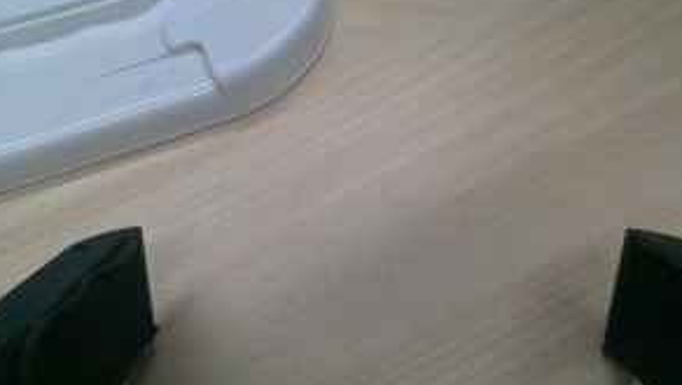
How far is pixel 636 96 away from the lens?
12.9cm

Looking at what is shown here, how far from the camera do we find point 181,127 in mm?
119

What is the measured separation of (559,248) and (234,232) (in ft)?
0.228

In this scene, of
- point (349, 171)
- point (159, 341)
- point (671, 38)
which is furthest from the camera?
point (671, 38)

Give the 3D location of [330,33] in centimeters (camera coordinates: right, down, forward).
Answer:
(-0.3, -4.2, 13.8)

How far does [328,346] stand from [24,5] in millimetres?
113

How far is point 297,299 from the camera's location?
0.101 m

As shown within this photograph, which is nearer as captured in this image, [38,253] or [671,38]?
[38,253]

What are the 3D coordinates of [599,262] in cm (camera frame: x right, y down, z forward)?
(5.4, 1.5, 10.6)

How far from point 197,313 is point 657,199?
0.339 feet

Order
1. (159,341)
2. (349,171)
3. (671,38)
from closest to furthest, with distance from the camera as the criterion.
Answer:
(159,341)
(349,171)
(671,38)

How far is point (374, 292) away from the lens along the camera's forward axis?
102mm

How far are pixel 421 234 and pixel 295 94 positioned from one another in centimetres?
4.8

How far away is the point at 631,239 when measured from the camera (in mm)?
81

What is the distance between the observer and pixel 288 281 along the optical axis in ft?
0.339

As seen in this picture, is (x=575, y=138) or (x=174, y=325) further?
(x=575, y=138)

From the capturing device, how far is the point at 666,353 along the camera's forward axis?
76 mm

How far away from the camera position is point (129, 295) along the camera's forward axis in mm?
79

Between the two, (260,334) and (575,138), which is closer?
(260,334)

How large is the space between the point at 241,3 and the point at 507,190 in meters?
0.077

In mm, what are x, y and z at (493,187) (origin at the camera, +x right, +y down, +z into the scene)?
(34, -1, 115)

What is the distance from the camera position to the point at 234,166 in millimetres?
117
